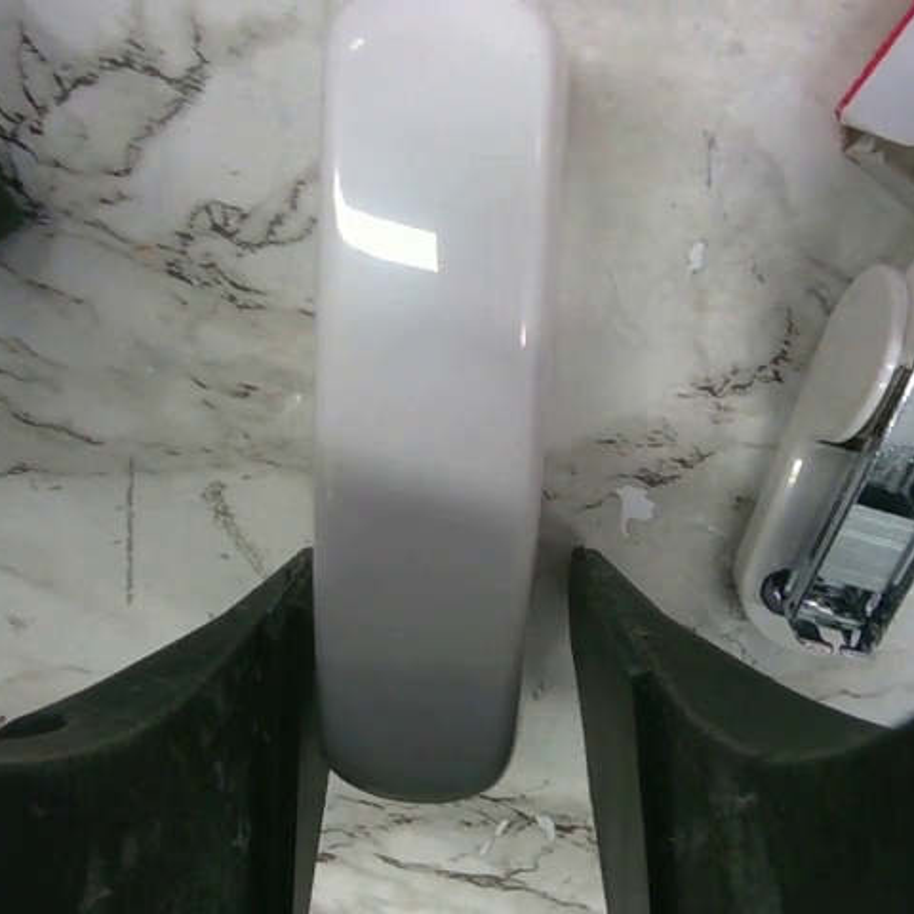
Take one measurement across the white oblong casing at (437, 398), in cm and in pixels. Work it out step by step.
Real size ≈ 2.7 cm
Endpoints: (319, 393), (539, 404)
Size in pixels = √((539 - 319)² + (404 - 393)²) = 220 px
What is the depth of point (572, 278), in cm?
13.3
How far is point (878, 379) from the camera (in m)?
0.108
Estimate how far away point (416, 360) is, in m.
0.097
